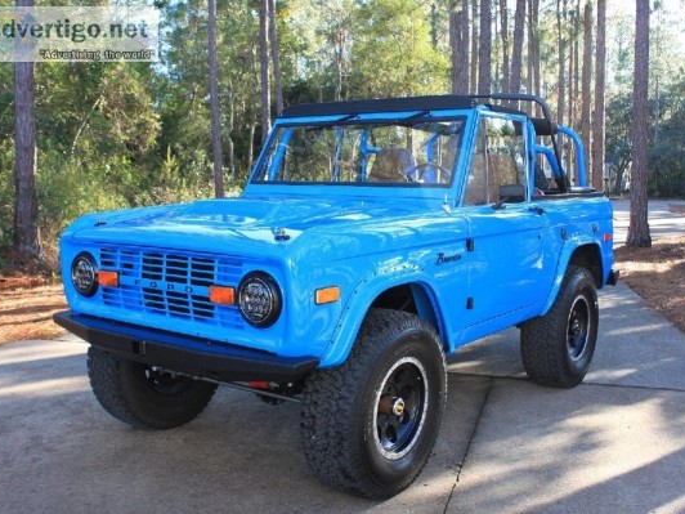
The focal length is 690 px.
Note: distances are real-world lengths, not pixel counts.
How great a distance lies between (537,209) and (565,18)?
128 ft

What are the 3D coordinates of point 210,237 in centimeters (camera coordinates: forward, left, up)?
(319, 61, 9)

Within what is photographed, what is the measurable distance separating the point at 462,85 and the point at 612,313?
16.1m

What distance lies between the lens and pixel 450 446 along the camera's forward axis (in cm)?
417

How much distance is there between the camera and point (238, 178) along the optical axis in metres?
30.2

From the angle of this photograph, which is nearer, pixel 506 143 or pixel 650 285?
pixel 506 143

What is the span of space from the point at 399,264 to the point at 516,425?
1706 mm

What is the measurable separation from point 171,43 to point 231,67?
2815 mm

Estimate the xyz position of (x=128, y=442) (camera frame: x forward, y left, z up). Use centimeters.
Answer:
(421, 132, -114)

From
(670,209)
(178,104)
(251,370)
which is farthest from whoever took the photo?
(670,209)

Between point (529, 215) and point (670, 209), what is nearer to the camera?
point (529, 215)

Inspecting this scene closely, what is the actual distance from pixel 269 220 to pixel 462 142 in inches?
57.4

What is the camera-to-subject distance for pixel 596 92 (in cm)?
2388

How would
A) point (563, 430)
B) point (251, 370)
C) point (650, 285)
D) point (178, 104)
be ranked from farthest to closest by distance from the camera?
point (178, 104), point (650, 285), point (563, 430), point (251, 370)

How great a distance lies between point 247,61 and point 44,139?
522 inches

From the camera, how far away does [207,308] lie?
10.6 ft

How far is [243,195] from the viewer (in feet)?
16.4

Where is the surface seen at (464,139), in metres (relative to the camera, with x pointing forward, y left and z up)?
(4.34, -0.76, 0.73)

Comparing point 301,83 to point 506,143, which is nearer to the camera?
point 506,143

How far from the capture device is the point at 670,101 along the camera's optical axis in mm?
57455

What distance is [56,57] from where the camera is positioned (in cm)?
1917

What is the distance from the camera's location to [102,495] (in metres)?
3.49

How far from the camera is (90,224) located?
385 cm
